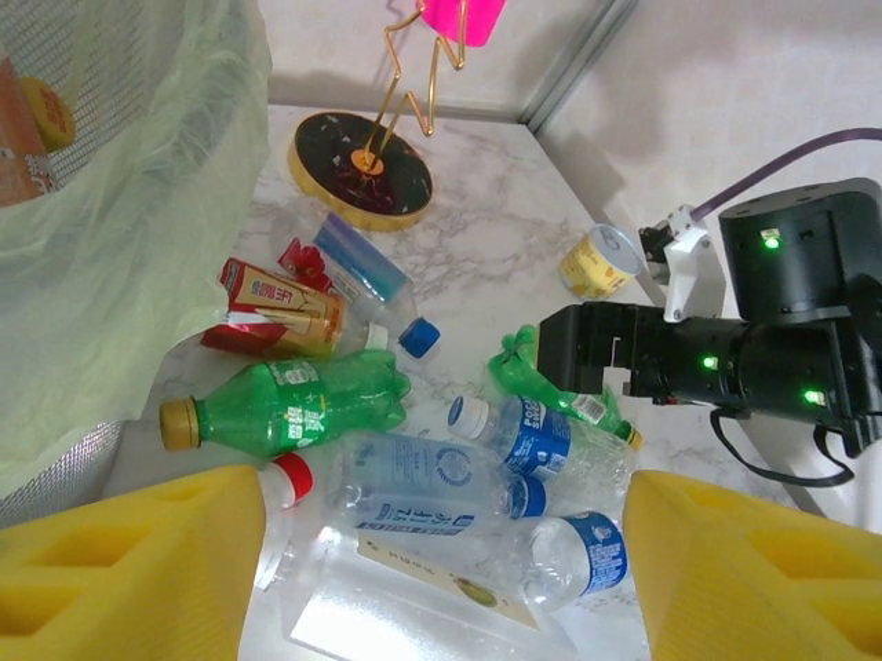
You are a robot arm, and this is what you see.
If this photo were rotated 90 degrees counterclockwise, would the green bottle located at (280, 406) be below or above the blue label located at (604, 544)?
below
With the camera turned upside down around its lens axis, which side of the blue label located at (604, 544) would the green bottle located at (280, 406) be on, left or right?
right
Which side of the photo, top or bottom, should a crop start from so that the green bottle located at (280, 406) disappears before the blue label located at (604, 544)?
top
